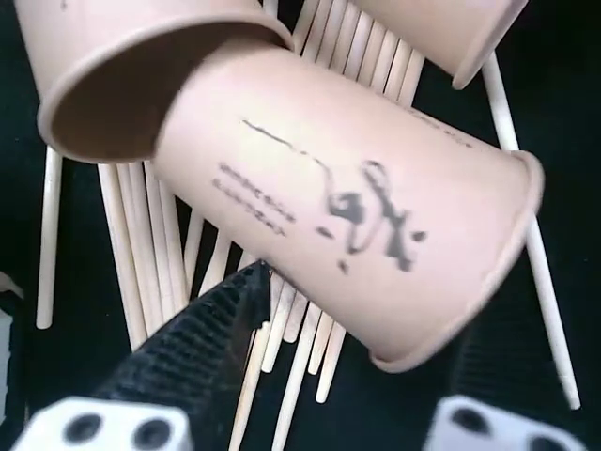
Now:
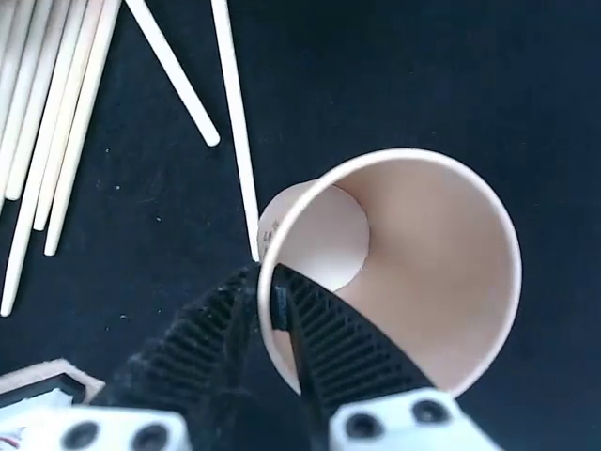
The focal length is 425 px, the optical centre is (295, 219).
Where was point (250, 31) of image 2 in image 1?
[538, 138]
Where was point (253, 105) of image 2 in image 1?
[545, 218]
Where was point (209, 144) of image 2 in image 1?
hidden
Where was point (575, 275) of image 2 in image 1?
out of view
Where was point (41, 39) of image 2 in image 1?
hidden
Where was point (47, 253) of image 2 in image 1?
[318, 399]
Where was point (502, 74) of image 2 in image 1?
out of view
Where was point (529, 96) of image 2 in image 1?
out of view
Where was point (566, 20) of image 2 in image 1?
out of view
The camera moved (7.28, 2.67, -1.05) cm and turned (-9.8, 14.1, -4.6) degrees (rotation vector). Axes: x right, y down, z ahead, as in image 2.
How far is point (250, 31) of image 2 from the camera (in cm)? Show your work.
In image 1: (538, 138)
Lens distortion: small
With the camera's turn undone = (538, 138) rotated by (9.8, -14.1, 4.6) degrees = (429, 87)
Disparity in x = 429 - 250 = 179 px
Pixels from centre = 429 - 295 = 134 px
Depth = (focal length * move right - pixels from centre * move ahead) / disparity = (425 * 7.28 - 134 * (-1.05)) / 179 = (3094 - (-140.7)) / 179 = 3234.7 / 179 = 18.1 cm
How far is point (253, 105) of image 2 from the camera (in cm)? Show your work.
In image 1: (545, 218)
Lens distortion: small
With the camera's turn undone = (545, 218) rotated by (9.8, -14.1, 4.6) degrees = (424, 163)
Disparity in x = 424 - 253 = 171 px
Pixels from centre = 424 - 295 = 129 px
Depth = (focal length * move right - pixels from centre * move ahead) / disparity = (425 * 7.28 - 129 * (-1.05)) / 171 = (3094 - (-135.45)) / 171 = 3229.45 / 171 = 18.9 cm
